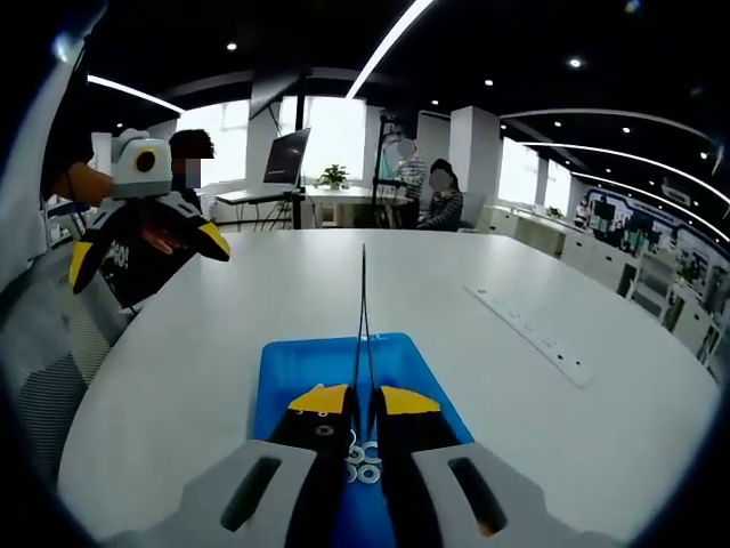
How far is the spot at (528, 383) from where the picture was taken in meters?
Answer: 0.20 metres.
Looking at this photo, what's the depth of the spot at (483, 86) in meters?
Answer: 2.52 metres.
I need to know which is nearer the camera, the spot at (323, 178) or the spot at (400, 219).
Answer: The spot at (400, 219).
